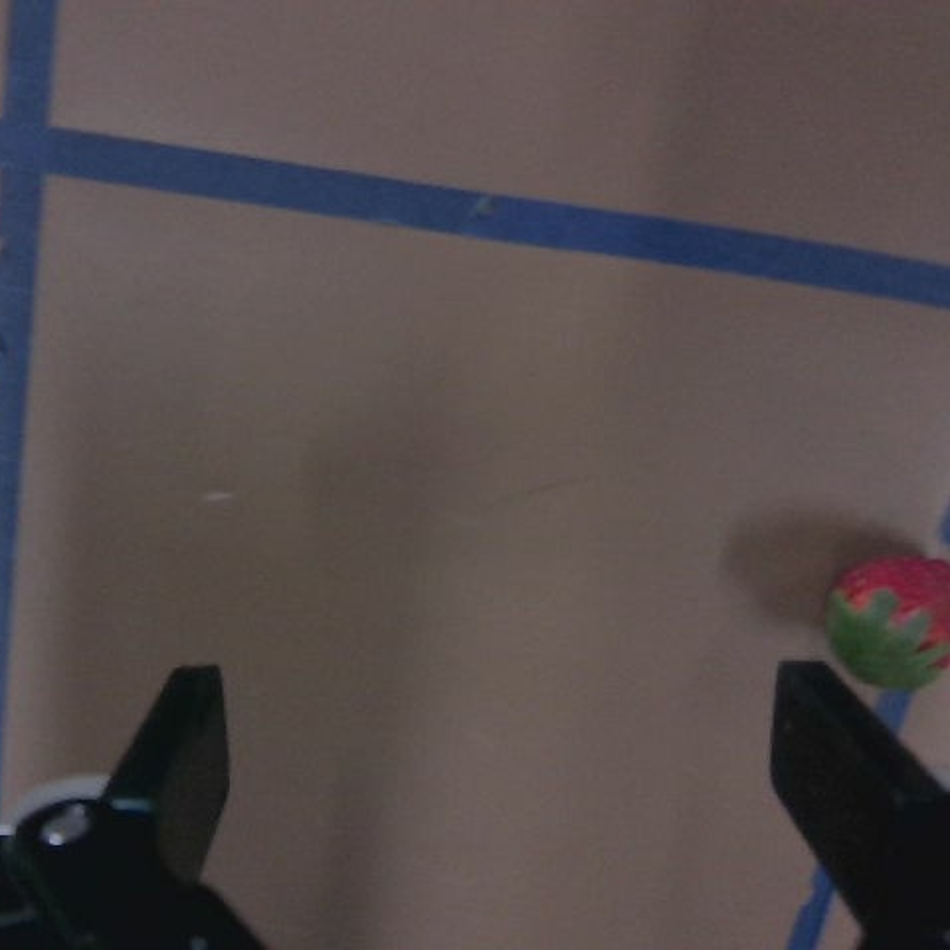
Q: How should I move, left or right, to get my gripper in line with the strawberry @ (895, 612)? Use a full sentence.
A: The strawberry @ (895, 612) lies to the gripper's right.
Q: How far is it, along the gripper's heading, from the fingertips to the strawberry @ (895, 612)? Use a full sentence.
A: Ignoring sideways offset, the strawberry @ (895, 612) is ahead of the fingertips along the gripper's pointing direction by 6.0 cm.
